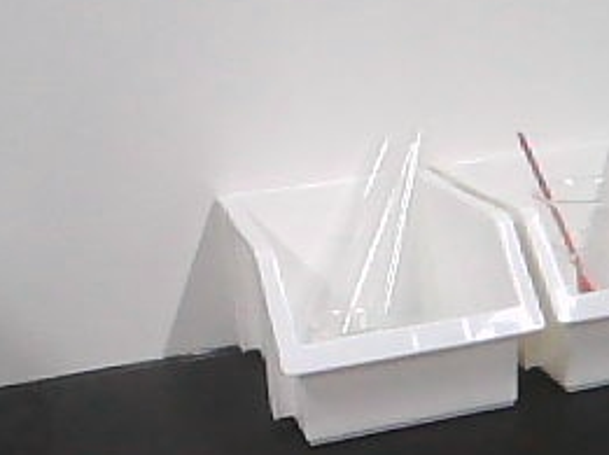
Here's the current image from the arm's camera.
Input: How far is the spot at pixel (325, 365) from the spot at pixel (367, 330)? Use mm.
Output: Approx. 168mm.
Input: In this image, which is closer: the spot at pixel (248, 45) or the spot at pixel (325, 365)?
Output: The spot at pixel (325, 365).
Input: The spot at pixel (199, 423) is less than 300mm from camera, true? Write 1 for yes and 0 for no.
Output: 0
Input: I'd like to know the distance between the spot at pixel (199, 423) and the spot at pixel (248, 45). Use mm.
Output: Approx. 265mm.
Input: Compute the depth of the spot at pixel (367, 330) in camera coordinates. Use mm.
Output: Approx. 781mm.
